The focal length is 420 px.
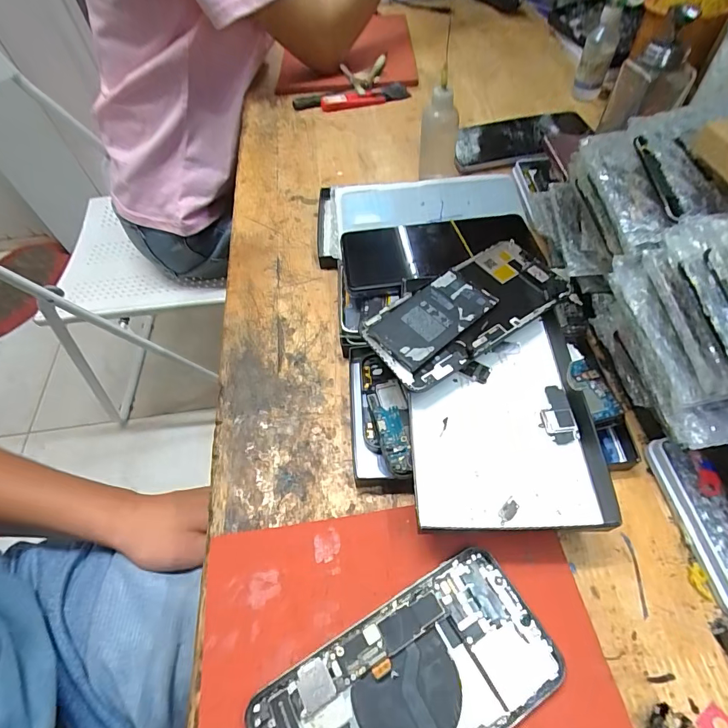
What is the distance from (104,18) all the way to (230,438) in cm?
49.7

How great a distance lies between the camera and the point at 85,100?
3.814ft

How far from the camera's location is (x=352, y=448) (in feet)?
0.949

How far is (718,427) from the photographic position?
0.709 feet

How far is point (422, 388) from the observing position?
0.265m

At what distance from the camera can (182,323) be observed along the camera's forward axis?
119.2 centimetres

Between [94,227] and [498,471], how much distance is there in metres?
0.953

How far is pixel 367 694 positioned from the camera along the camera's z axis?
0.207 meters

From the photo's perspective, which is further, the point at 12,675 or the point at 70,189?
the point at 70,189

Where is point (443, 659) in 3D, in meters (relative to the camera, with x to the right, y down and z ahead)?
(0.040, 0.150, 0.214)

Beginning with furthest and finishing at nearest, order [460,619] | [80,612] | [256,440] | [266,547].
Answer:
[80,612] > [256,440] > [266,547] > [460,619]

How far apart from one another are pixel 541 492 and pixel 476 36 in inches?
24.62

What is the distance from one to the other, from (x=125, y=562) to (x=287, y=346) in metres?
0.219

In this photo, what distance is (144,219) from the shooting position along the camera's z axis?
65.1 cm

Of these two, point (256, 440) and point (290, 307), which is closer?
point (256, 440)

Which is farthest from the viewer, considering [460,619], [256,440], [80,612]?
[80,612]

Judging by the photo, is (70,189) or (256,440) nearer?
(256,440)

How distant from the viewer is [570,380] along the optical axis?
26.4 cm

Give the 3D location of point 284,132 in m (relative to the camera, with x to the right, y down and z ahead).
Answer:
(-0.097, -0.283, 0.515)

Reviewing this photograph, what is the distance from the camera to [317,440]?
0.292 meters

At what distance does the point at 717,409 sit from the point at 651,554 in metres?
0.090

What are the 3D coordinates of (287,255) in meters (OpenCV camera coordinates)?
(-0.072, -0.101, 0.395)

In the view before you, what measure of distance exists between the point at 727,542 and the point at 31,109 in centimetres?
146.6
